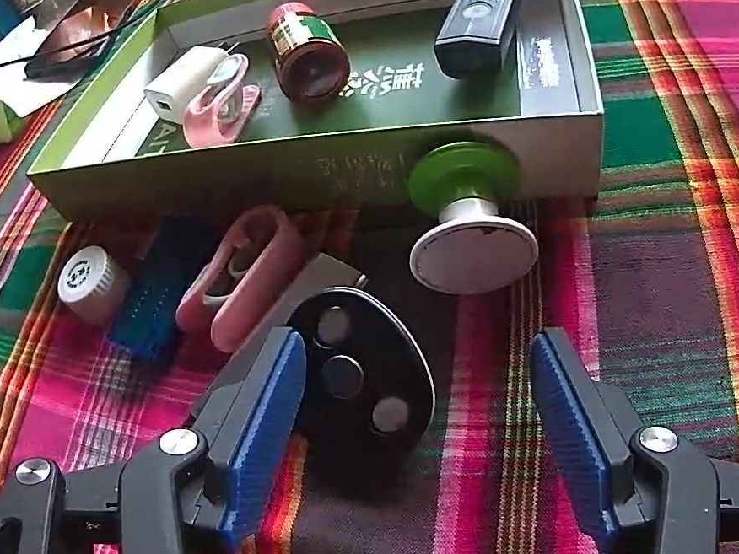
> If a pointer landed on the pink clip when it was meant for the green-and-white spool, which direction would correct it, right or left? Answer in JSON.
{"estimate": "right"}
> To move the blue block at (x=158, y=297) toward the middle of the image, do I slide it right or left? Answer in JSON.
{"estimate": "right"}
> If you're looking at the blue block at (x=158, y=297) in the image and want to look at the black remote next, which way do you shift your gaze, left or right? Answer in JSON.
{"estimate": "right"}
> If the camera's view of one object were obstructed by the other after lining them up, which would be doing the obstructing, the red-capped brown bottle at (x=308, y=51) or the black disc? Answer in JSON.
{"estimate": "the black disc"}
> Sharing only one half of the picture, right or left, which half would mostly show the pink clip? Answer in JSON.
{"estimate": "left"}
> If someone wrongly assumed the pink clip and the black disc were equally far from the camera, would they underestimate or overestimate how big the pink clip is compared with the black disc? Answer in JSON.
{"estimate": "underestimate"}
